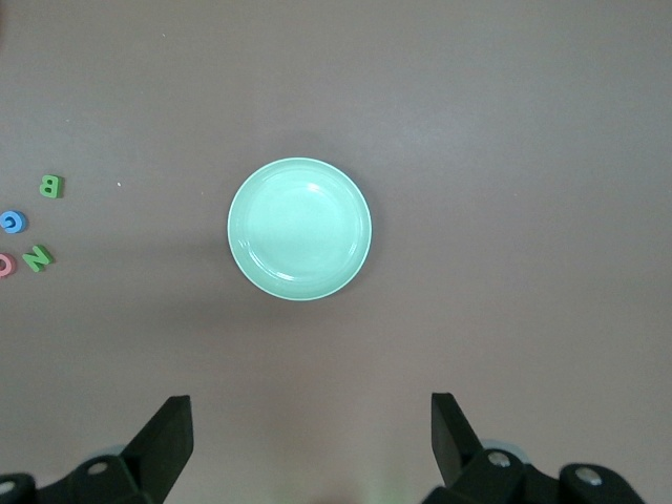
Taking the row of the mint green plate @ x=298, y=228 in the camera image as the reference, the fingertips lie below it.
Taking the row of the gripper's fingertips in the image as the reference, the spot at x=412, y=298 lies above it.
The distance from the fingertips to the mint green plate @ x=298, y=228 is 0.427 meters.
